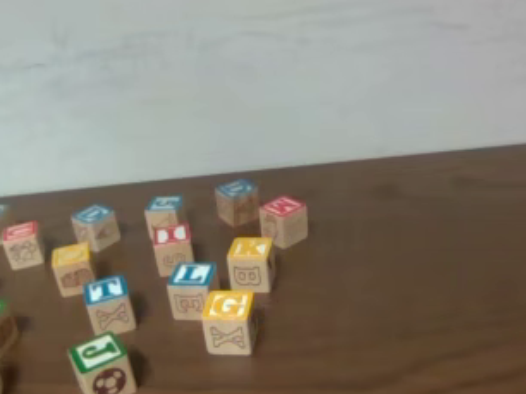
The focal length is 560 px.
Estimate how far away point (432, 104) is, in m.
0.563
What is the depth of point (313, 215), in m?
0.503
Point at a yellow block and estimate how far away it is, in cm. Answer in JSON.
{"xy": [227, 301], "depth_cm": 35.7}
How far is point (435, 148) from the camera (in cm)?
58.6
